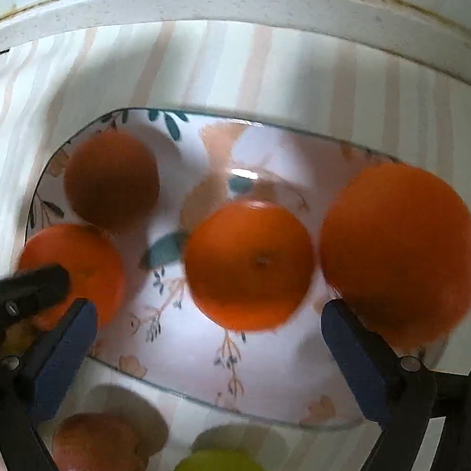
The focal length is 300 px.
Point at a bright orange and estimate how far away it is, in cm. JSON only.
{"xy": [248, 258], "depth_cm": 11.9}
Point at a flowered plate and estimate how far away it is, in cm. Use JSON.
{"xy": [277, 376], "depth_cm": 15.2}
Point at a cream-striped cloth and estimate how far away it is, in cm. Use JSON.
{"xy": [381, 114], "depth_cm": 16.3}
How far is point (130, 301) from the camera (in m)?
0.179
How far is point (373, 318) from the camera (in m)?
0.096
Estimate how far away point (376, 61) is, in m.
0.166
